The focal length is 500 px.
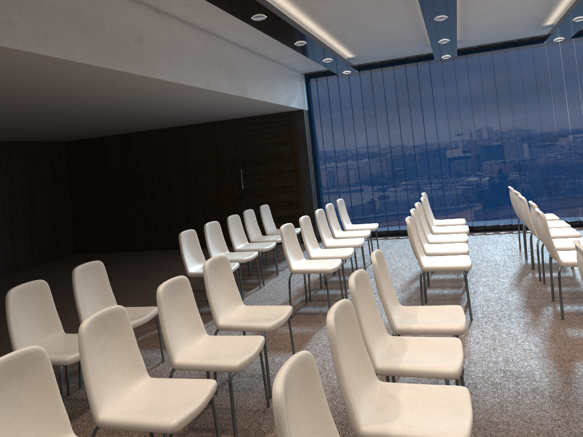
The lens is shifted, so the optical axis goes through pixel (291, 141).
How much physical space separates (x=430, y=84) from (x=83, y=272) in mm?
6553

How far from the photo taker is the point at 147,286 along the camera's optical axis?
7009 millimetres

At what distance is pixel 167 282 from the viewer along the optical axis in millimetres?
3091

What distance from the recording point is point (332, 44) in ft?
23.5

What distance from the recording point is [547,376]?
127 inches

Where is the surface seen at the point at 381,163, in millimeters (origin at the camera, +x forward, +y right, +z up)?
(8956, 1620, -387)

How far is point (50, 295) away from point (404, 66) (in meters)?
6.88

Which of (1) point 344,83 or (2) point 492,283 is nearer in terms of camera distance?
(2) point 492,283

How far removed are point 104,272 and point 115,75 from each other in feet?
5.58

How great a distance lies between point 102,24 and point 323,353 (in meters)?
3.19

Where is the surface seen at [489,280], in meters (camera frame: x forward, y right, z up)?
(5.57, 2.21, -1.55)

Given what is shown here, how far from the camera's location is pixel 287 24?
5.00 metres

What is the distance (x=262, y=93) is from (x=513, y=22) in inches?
144

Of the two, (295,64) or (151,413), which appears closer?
(151,413)

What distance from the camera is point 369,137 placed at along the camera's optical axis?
9032 mm

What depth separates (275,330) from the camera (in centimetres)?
464

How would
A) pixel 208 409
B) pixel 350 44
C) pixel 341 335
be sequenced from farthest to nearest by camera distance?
pixel 350 44 > pixel 208 409 > pixel 341 335

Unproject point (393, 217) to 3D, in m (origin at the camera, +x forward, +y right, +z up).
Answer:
(8.91, 1.82, -1.35)

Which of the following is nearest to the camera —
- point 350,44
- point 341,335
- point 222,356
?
point 341,335

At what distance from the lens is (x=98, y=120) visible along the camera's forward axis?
7669 millimetres

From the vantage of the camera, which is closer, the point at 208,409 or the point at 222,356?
the point at 222,356

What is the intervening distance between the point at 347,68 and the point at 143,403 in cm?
626

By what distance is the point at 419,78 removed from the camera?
8753 mm
